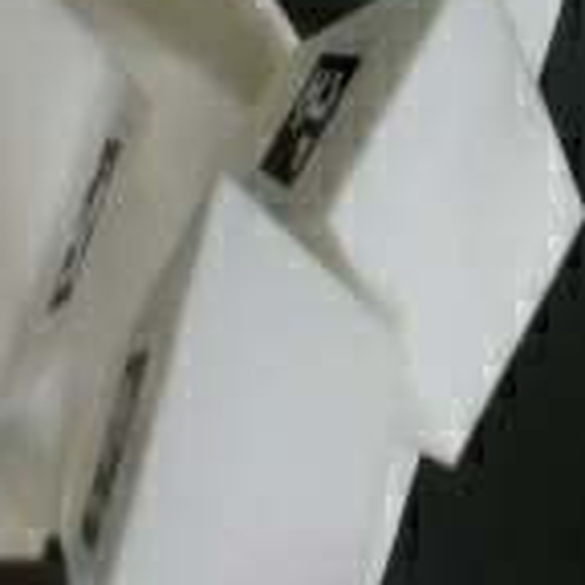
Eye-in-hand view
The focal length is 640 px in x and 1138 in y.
Which one is farther, camera-wise: the spot at (436,10) or the spot at (302,46)?
=> spot at (302,46)
depth from camera for the spot at (30,95)
Report lengths in cm. Roughly is fine.
=> 8
Work out how far the spot at (448,62) is from the camera's viewpoint. Report lengths in cm. Roughly is fine.
=> 10
The spot at (489,554) — depth? Report lengths in cm. Roughly is fine.
=> 24
